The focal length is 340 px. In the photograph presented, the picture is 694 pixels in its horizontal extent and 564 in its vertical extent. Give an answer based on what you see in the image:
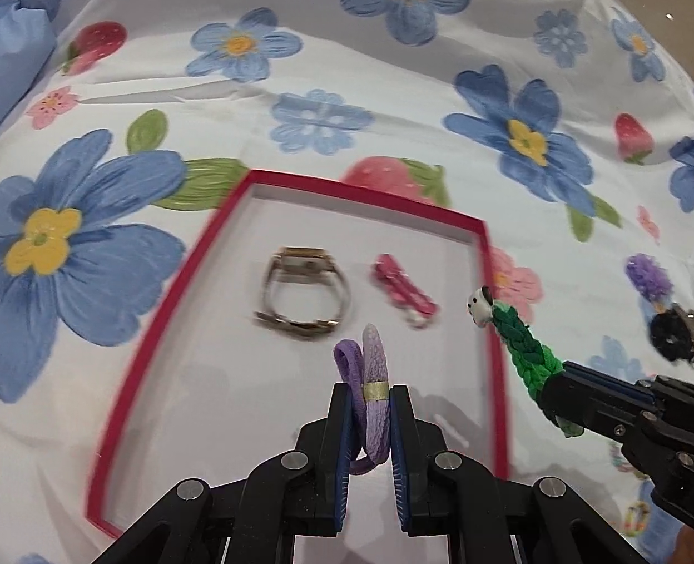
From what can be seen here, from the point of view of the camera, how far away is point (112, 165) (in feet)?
0.862

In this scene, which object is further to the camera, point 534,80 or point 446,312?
point 534,80

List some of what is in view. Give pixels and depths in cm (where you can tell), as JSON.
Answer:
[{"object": "purple scrunchie", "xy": [647, 276], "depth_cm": 32.6}, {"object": "red-rimmed white tray", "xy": [482, 254], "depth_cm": 26.6}, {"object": "black hair accessory", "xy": [674, 332]}, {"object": "small white charm", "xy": [479, 304], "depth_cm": 14.9}, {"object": "metal watch", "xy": [304, 293], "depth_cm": 23.8}, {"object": "pink hair clip", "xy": [404, 290], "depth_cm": 24.2}]

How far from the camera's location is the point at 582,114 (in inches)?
17.65

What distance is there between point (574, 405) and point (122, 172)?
0.373 metres

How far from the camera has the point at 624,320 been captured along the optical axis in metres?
0.285

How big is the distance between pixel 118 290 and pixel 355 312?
6.65 inches

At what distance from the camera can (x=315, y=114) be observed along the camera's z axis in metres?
0.357

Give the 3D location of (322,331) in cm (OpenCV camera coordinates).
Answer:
(-1.6, 3.2, 21.9)

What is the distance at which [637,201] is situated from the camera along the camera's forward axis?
1.550 feet

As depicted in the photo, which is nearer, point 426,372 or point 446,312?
point 426,372

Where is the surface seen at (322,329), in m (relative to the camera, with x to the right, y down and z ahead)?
(-0.016, 0.030, 0.217)

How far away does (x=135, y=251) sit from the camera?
222 mm

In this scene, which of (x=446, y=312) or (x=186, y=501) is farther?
(x=446, y=312)

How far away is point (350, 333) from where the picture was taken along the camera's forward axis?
224 mm

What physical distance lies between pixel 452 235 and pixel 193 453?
0.264m

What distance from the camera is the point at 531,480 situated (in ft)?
0.557

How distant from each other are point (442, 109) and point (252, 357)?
1.305 ft
